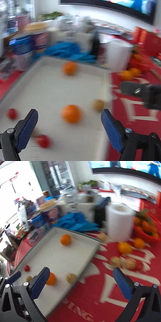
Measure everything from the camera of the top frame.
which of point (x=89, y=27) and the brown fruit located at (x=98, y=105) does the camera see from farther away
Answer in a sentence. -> Point (x=89, y=27) is more distant.
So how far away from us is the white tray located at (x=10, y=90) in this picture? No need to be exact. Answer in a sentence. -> The camera is 0.17 meters from the white tray located at (x=10, y=90).
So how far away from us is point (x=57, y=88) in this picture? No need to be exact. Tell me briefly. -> 0.23 meters.
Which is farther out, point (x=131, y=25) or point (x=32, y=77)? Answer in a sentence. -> Point (x=131, y=25) is deeper.
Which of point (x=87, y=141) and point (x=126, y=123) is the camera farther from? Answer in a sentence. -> Point (x=126, y=123) is the farther one.
